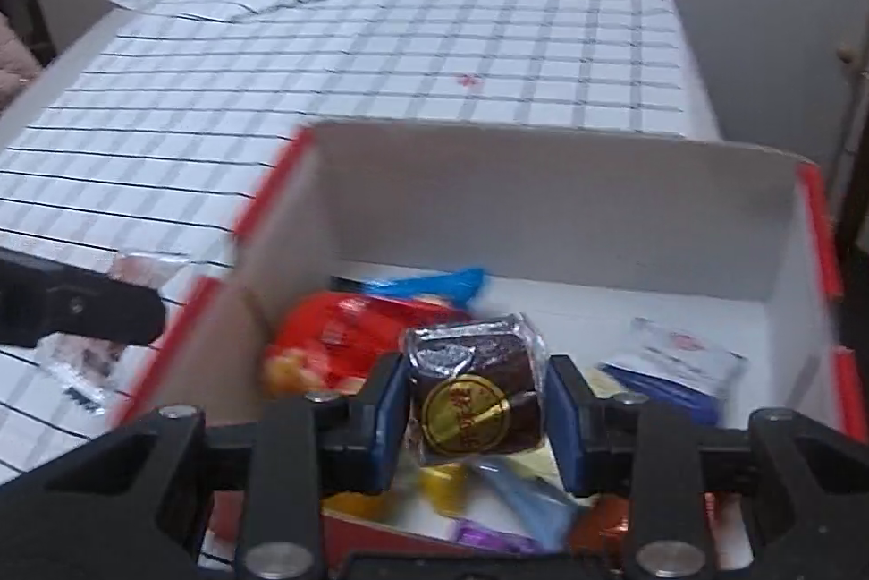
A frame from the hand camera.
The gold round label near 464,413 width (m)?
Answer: Roughly 0.019 m.
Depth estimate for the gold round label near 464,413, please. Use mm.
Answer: It's 133 mm away.
